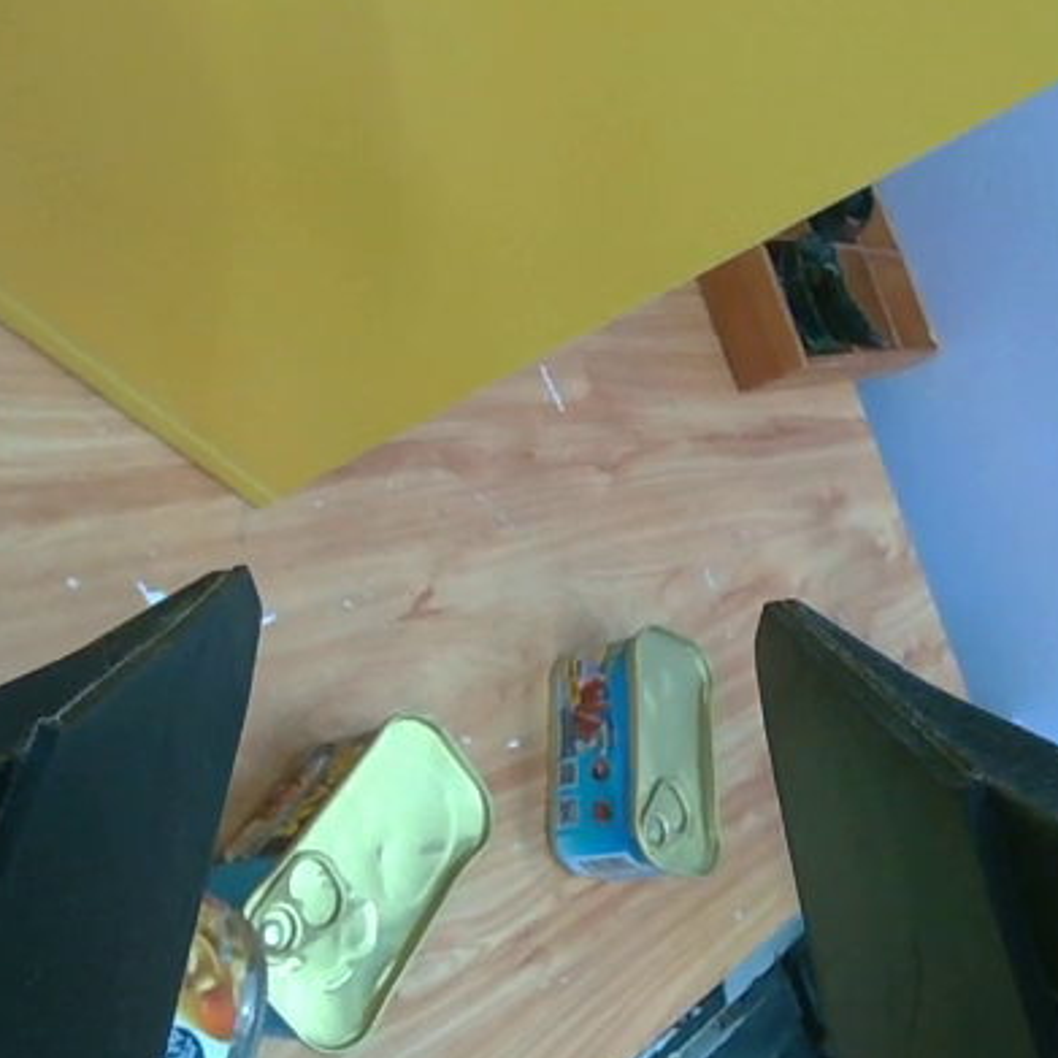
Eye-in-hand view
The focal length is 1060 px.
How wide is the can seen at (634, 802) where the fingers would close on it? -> 6.9 centimetres
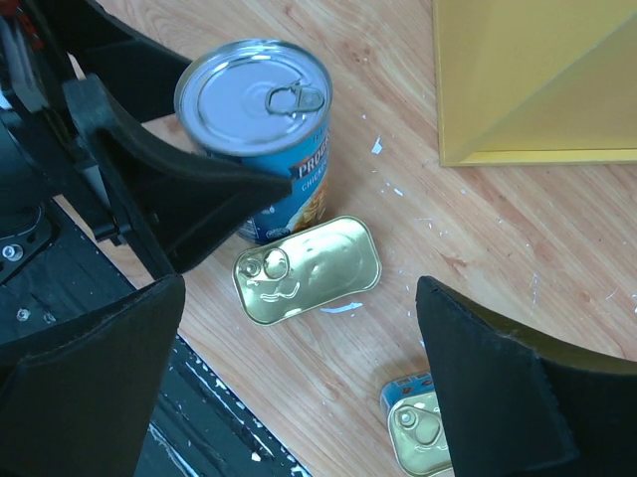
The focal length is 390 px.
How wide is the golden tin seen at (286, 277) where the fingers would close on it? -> 5.4 centimetres
